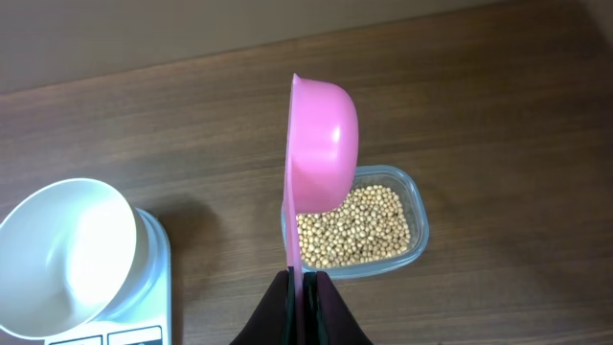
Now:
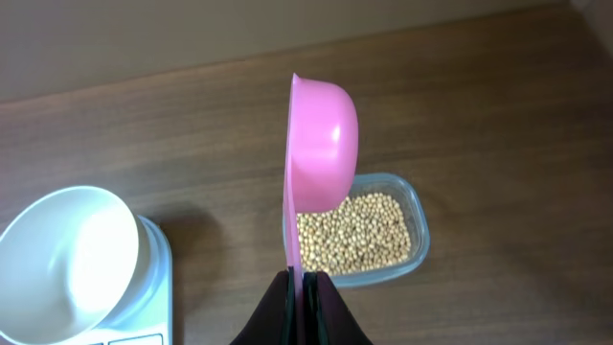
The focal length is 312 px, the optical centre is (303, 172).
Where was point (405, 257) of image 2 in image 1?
[404, 249]
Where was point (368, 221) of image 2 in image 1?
[367, 214]
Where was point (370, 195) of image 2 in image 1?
[369, 188]
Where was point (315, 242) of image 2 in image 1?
[314, 234]
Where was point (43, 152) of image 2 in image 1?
[39, 144]
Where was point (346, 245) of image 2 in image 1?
[345, 237]
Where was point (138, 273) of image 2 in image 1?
[136, 266]
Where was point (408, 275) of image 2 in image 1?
[407, 267]
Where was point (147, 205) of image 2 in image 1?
[145, 197]
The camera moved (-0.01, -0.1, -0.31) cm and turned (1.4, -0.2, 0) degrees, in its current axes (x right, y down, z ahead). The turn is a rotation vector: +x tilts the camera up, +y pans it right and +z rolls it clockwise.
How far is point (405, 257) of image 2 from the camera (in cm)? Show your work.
Same point in image 1: (404, 249)
Lens distortion: small
With the camera's turn undone = (404, 249) rotated by (-1.4, 0.2, 0) degrees = (406, 257)
Shift in x = 406 - 405 = 1 px, too small to triangulate
Depth: about 35.9 cm
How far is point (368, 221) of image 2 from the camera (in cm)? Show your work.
Same point in image 1: (367, 214)
Lens distortion: small
With the camera's turn undone = (367, 214) rotated by (-1.4, 0.2, 0) degrees = (368, 222)
Shift in y = 222 - 221 = 1 px, too small to triangulate
Depth: about 38.3 cm
